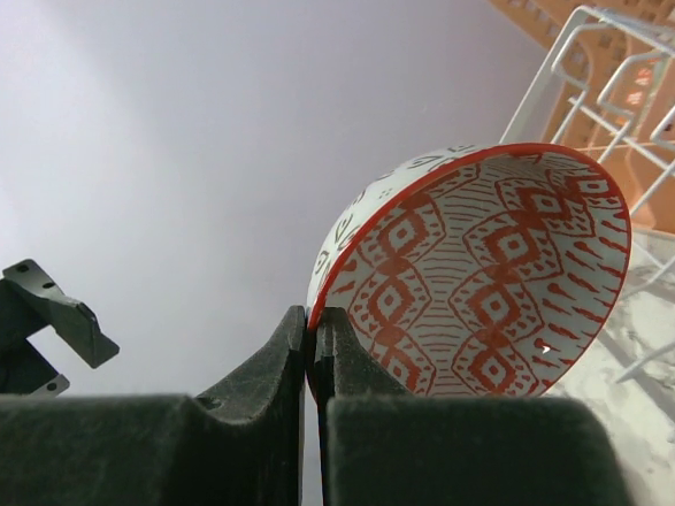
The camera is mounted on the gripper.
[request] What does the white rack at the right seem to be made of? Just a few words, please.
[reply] White-coated metal wire
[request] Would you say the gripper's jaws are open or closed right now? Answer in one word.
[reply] Closed
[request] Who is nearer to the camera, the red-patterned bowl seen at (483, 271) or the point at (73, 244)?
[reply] Looks like the red-patterned bowl seen at (483, 271).
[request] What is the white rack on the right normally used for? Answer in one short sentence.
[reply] It is normally used for holding dishes while they dry.
